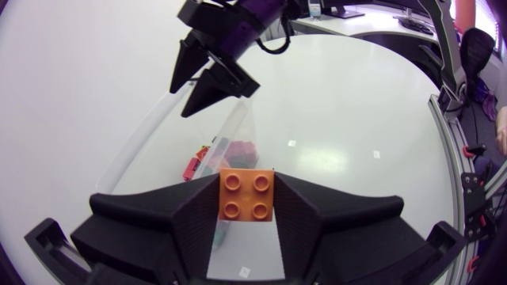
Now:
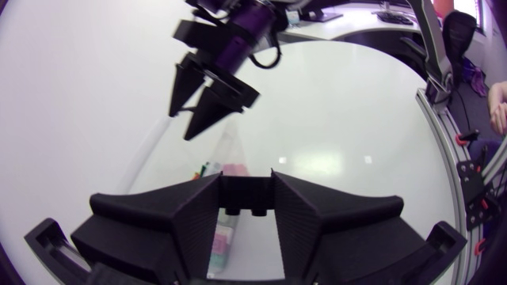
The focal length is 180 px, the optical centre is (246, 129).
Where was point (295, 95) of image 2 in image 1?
[308, 83]
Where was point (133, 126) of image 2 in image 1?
[143, 97]
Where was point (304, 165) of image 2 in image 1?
[310, 152]
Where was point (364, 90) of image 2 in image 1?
[378, 89]
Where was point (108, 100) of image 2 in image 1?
[120, 69]
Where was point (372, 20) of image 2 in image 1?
[393, 24]
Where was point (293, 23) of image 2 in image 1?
[314, 15]
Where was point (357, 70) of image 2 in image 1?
[373, 68]
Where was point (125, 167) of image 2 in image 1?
[130, 137]
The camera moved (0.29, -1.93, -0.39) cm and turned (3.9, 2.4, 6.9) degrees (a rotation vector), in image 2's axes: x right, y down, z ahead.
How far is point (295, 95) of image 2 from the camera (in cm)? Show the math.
In image 1: (308, 83)
Lens distortion: small
With the camera's turn undone = (308, 83) rotated by (-3.9, -2.4, -6.9) degrees = (294, 90)
Disparity in y = 90 - 95 = -5 px, too small to triangulate
Estimated depth: about 54.8 cm
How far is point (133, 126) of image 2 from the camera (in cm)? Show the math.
In image 1: (143, 97)
Lens distortion: too large to triangulate
Estimated depth: about 53.4 cm
